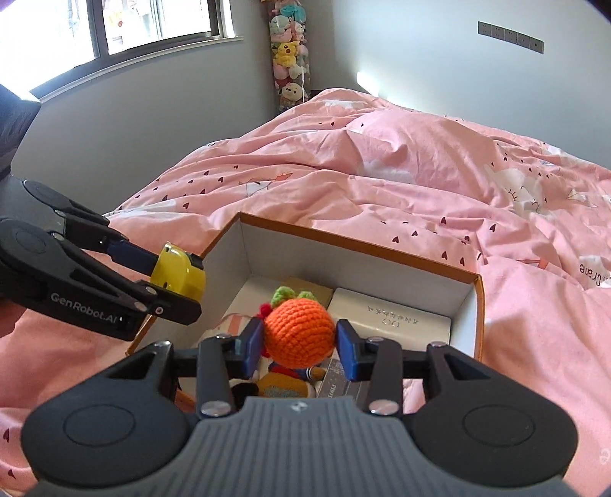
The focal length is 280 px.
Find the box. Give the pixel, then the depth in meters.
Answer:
(359, 245), 0.305 meters

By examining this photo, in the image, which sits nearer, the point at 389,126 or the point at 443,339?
the point at 443,339

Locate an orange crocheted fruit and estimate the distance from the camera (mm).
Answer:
(300, 331), 131 mm

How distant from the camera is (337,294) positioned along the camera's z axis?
35.8 centimetres

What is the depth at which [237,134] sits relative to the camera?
1.794 m

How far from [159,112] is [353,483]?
165.6 cm

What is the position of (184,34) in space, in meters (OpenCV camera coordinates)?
(-0.728, -1.399, 1.272)

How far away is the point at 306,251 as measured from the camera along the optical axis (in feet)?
1.129

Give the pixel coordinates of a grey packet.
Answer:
[338, 379]

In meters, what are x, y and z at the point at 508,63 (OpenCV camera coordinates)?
(1.245, -1.165, 1.061)

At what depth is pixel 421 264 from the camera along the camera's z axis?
288 millimetres

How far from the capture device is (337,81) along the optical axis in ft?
5.931

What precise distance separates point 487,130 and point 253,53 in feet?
5.197

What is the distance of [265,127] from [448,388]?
2.981 ft

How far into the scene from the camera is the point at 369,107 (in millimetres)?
912

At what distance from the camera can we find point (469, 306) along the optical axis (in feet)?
0.900

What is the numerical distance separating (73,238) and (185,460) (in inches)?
7.24

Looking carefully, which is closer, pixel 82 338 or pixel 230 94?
pixel 82 338

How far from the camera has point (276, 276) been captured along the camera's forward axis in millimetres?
403

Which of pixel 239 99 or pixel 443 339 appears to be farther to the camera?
pixel 239 99
